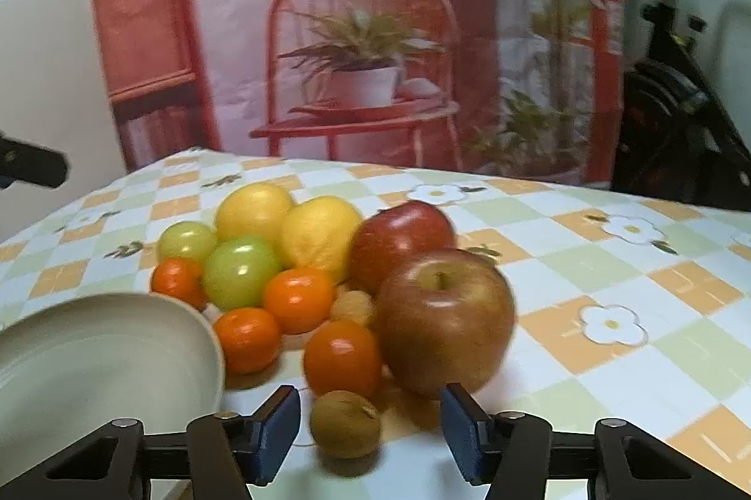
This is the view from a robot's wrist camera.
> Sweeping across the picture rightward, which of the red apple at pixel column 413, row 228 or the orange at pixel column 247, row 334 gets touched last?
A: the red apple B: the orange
A
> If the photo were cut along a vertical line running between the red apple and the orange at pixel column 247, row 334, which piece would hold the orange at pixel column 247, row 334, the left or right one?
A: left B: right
A
